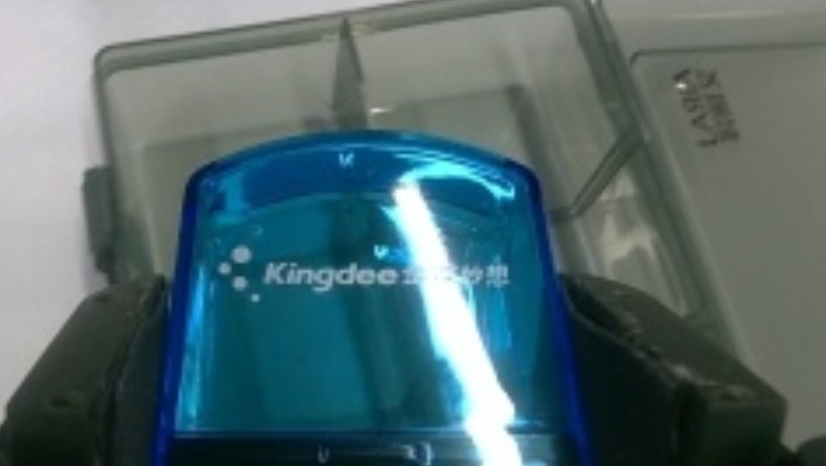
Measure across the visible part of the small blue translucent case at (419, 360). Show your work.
Real size ~ 4.8 cm
Edge pixels: (169, 360), (568, 360)
Size in the image = 568 - 169 = 399 px
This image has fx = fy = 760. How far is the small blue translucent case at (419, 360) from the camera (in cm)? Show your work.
Depth = focal length * real size / size in the image = 760 * 4.8 / 399 = 9.1 cm
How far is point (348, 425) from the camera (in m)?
0.088
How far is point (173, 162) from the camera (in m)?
0.226
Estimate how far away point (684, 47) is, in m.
0.227
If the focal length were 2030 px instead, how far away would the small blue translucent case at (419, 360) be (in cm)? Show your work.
Depth = focal length * real size / size in the image = 2030 * 4.8 / 399 = 24.4 cm
